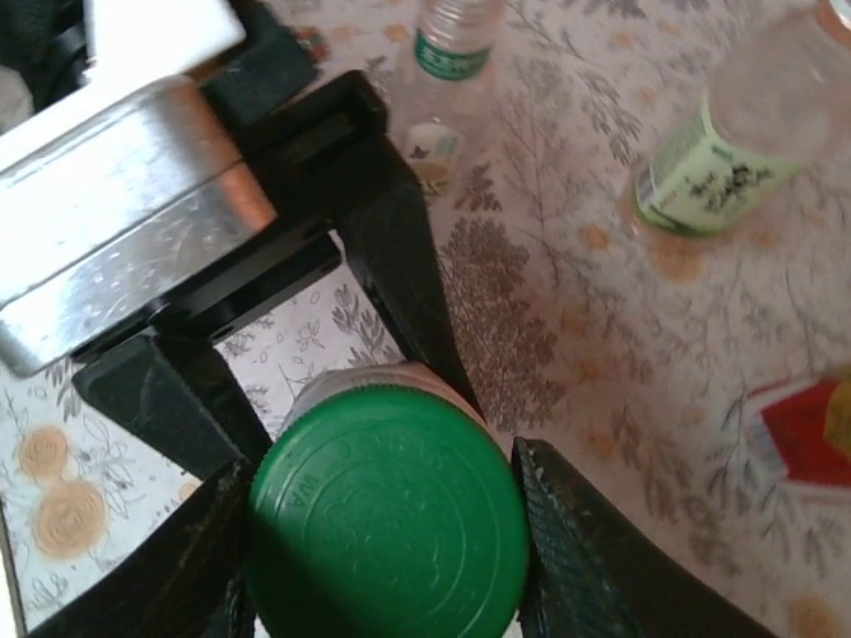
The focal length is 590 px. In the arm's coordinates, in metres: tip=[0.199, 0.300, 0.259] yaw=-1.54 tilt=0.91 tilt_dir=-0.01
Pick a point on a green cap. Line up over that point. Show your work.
Green cap: pixel (388, 525)
Going straight down, the gripper lands at: (381, 477)
Error right in the image ~ 0.000 m
Error up in the image ~ -0.008 m
Image right, in the arm's axes = (cos(yaw), sin(yaw)) = (cos(-1.54), sin(-1.54)) = (0.031, -1.000)
Image up, in the arm's axes = (-sin(yaw), cos(yaw)) = (1.000, 0.031)
Move = error right * image right + error up * image up = 0.000 * (0.031, -1.000) + (-0.008) * (1.000, 0.031) = (-0.008, 0.000) m
Target = tip + move = (0.199, 0.300) + (-0.008, 0.000) = (0.191, 0.300) m
Distance to move = sqrt((-0.008)**2 + 0.000**2) = 0.008 m
Lined up to begin with (within 0.02 m)? 0.008 < 0.02, so yes
